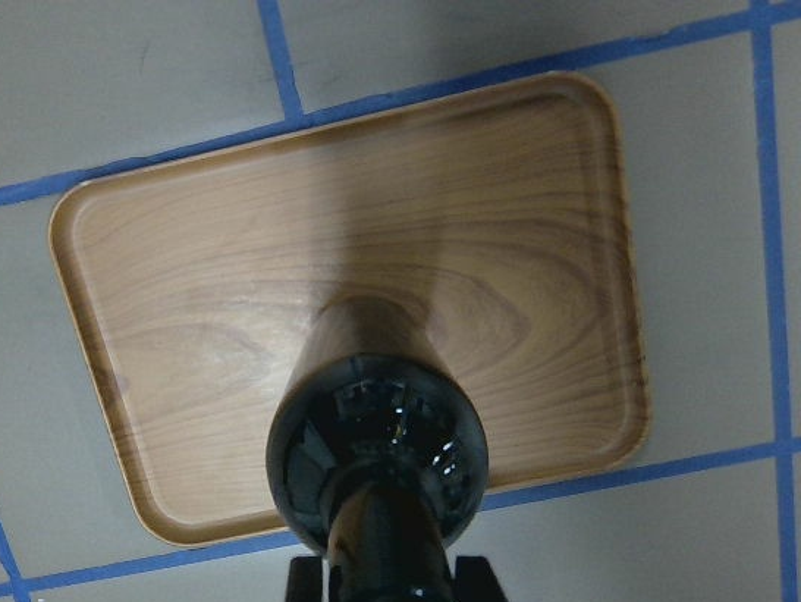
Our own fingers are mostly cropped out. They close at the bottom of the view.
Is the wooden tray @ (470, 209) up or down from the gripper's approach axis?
up
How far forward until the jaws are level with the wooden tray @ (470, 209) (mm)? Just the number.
222
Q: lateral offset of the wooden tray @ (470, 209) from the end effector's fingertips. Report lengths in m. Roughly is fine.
0.06 right
